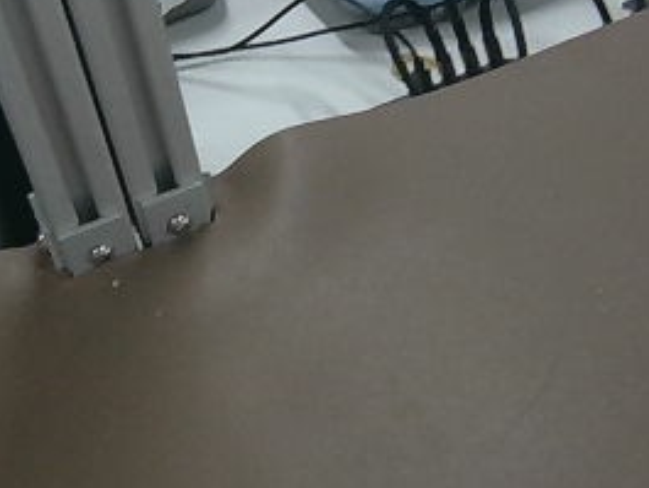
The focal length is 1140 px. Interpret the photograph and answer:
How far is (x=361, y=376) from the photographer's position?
0.406 metres

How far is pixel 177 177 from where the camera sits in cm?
44.4

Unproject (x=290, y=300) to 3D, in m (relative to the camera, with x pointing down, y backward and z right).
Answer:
(0.021, -0.434, -0.013)

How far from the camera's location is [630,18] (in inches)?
21.06

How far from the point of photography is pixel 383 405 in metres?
0.396

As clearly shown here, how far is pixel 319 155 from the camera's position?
0.483 meters

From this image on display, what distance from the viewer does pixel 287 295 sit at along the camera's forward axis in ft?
1.427

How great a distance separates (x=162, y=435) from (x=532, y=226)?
16.4cm

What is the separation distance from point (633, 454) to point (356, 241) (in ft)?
0.447

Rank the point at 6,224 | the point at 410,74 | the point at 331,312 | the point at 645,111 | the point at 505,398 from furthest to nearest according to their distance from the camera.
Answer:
the point at 410,74
the point at 6,224
the point at 645,111
the point at 331,312
the point at 505,398

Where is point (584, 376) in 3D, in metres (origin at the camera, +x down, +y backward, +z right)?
(0.046, -0.397, 0.090)

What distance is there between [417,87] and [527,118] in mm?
173

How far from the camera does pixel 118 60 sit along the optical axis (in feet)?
1.310

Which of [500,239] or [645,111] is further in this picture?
[645,111]

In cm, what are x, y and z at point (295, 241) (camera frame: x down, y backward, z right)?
(-0.1, -45.4, -1.2)

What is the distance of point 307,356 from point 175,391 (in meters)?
0.049

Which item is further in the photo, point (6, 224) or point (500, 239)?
point (6, 224)

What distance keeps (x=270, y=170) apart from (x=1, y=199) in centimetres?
15.6

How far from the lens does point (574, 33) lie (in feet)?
2.274

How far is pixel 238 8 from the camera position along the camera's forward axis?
2.463 feet

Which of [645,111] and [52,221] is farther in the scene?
[645,111]

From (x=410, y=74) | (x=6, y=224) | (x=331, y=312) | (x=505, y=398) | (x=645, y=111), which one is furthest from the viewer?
(x=410, y=74)

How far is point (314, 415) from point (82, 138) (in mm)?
131
